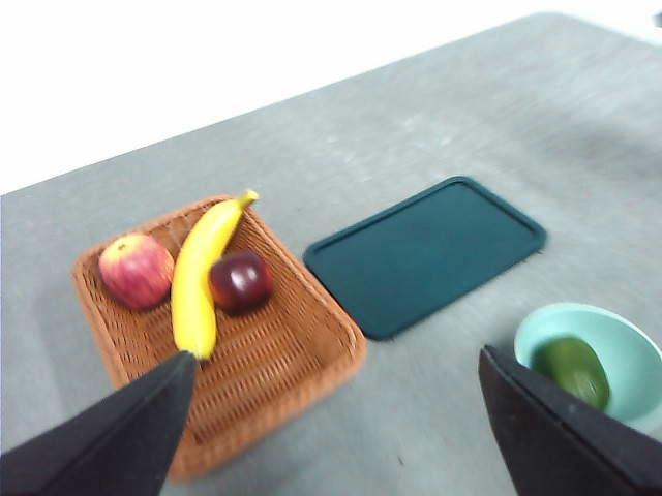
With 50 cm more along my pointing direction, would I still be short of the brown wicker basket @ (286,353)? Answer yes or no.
no

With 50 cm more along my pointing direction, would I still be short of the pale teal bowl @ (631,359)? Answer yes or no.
no

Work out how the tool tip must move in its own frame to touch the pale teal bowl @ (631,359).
10 in to the right / 7 in down / 10 in forward

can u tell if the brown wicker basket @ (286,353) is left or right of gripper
left

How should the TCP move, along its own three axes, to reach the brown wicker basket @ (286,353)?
2 in to the left / 8 in down / 12 in forward

